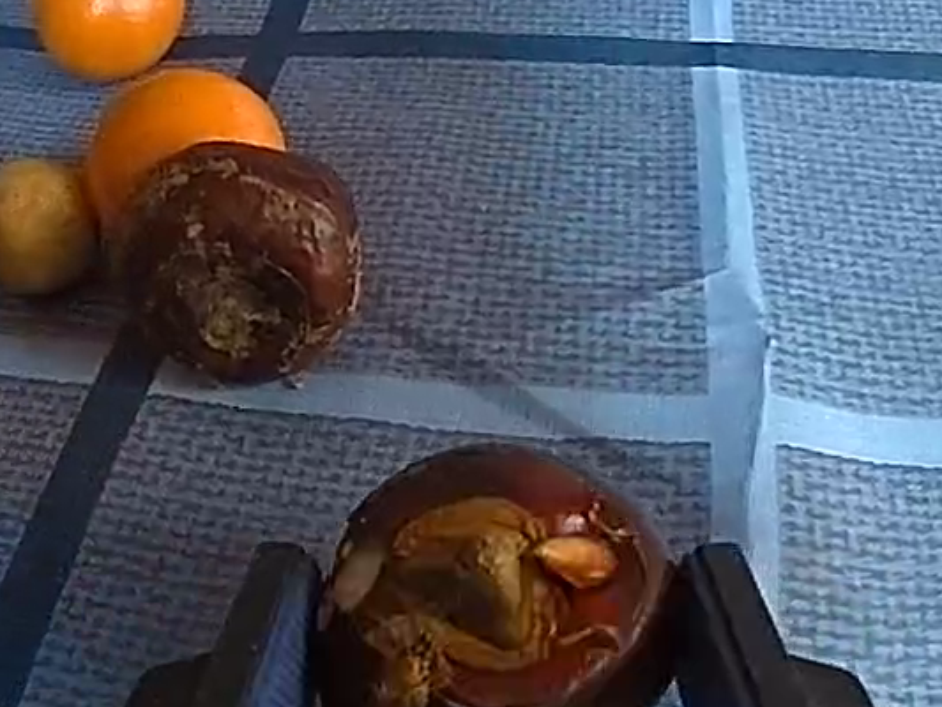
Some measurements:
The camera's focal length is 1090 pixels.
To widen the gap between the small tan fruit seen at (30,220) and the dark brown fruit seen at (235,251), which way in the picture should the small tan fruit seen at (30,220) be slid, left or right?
left
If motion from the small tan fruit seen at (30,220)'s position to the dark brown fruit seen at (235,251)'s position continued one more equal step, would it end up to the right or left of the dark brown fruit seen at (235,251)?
right
